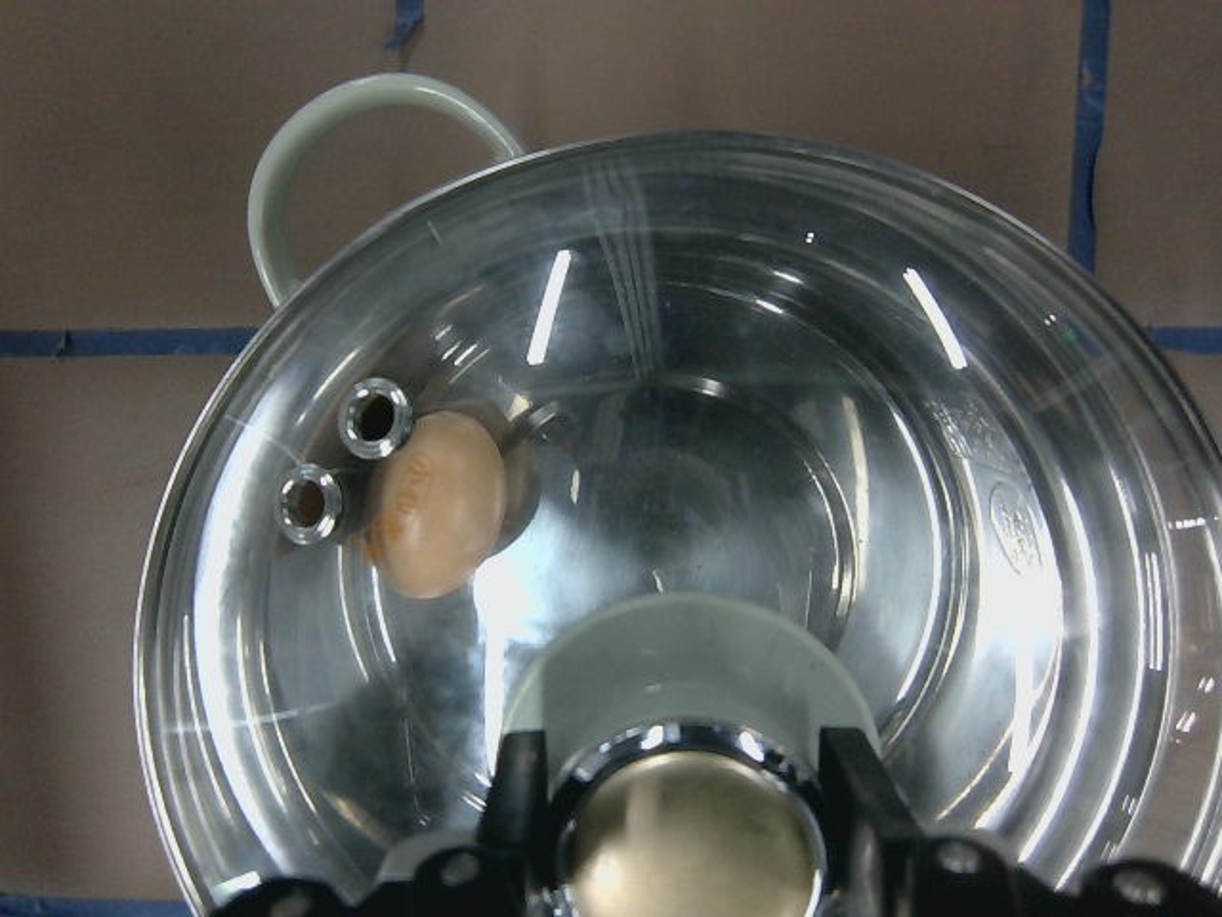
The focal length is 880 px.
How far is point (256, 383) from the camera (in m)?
0.200
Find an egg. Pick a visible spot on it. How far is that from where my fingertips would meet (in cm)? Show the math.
Where the fingertips would meet: pixel (682, 784), depth ≈ 16.0 cm
Egg: pixel (440, 491), depth ≈ 25.7 cm
Forward = object depth − fingertip depth = 25.7 − 16.0 = 9.7 cm
Right of the fingertips ≈ -6.4 cm
Down from the fingertips ≈ -4.9 cm
Total distance = √(forward² + right² + down²) = √(9.7² + (-6.4)² + (-4.9)²) = 12.6 cm
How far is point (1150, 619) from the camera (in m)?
0.200
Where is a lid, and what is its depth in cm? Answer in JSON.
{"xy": [799, 476], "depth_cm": 29.4}
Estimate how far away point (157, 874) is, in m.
0.365
